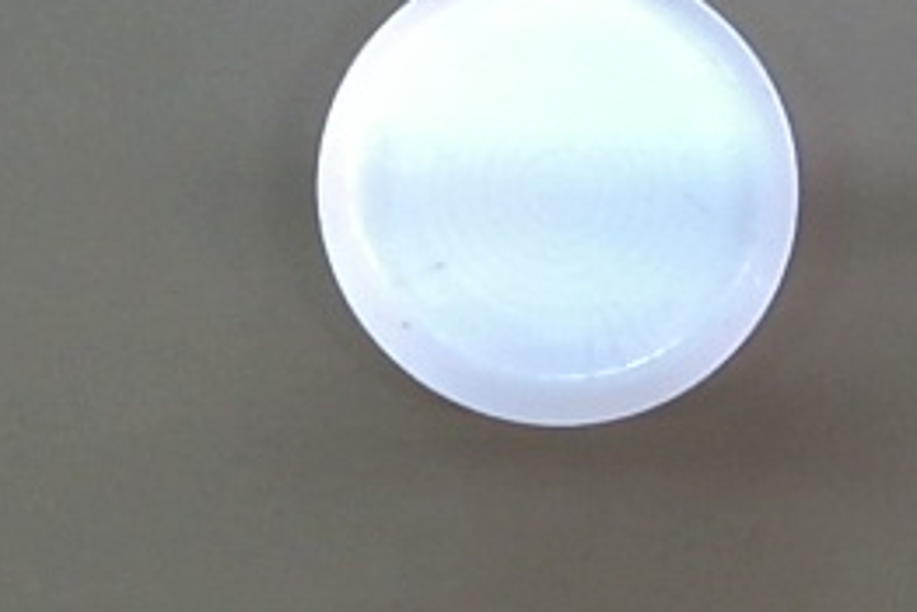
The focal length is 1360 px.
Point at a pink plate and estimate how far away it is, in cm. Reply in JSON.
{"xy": [554, 187], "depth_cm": 53.3}
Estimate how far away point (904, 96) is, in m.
0.531
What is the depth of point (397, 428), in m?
0.559
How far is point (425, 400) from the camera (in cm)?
55.7
